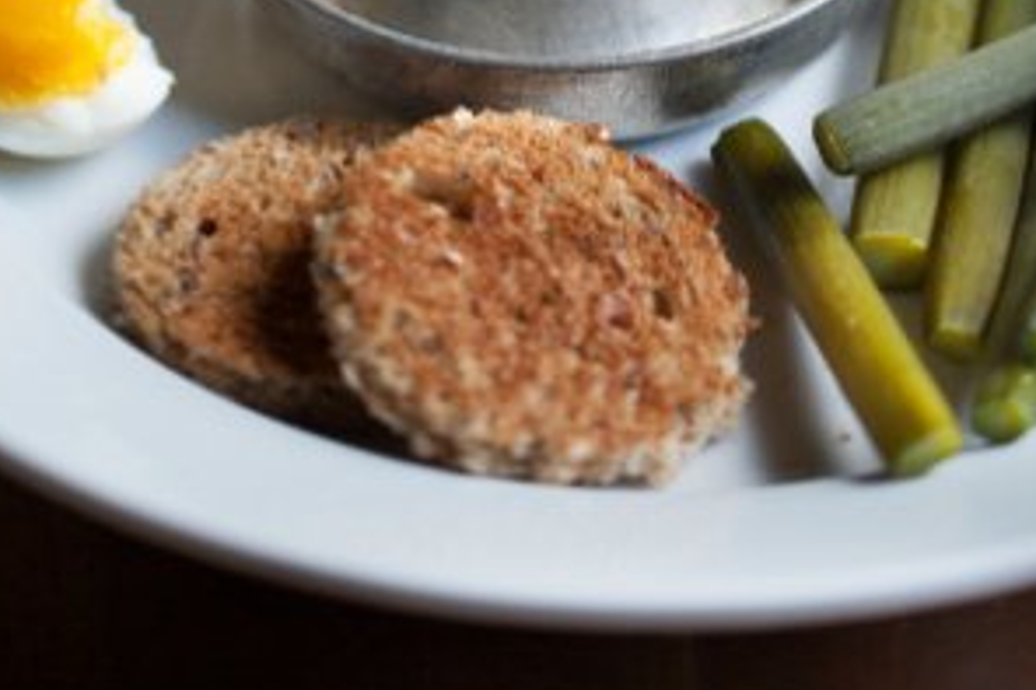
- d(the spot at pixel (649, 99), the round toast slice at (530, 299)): 4.0 cm
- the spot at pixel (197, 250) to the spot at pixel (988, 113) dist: 8.7 cm
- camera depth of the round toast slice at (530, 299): 47.2 cm
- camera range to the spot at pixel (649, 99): 50.5 cm
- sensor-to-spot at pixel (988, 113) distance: 50.0 cm
